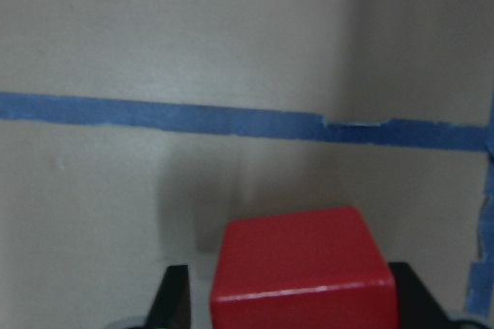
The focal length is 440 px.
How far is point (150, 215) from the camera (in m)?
0.163
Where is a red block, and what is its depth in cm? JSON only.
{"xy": [301, 285], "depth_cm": 11.4}
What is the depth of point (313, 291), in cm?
11.3
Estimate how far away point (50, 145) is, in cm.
15.9
